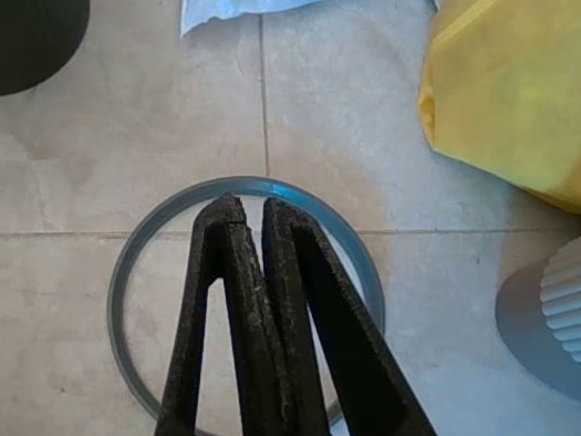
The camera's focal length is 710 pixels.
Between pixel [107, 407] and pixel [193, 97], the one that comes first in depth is pixel [107, 407].
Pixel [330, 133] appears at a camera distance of 725mm.
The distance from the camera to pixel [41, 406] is 611mm.
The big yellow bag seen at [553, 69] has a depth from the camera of 586mm.
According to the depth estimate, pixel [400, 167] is 727mm from the camera.
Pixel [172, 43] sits 725mm from the camera.
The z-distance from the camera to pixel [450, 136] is 693mm.
